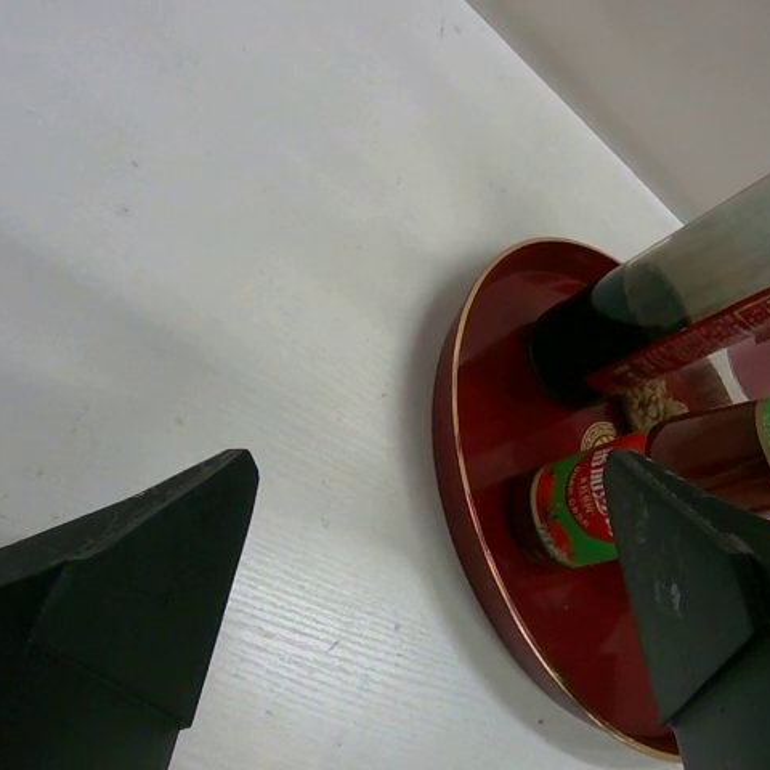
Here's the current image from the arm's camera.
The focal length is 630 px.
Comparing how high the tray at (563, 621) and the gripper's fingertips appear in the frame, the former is lower.
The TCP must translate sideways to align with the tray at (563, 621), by 6.2 cm to the right.
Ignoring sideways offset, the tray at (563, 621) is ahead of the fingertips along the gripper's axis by 2.6 cm.
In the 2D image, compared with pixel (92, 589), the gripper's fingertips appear higher.
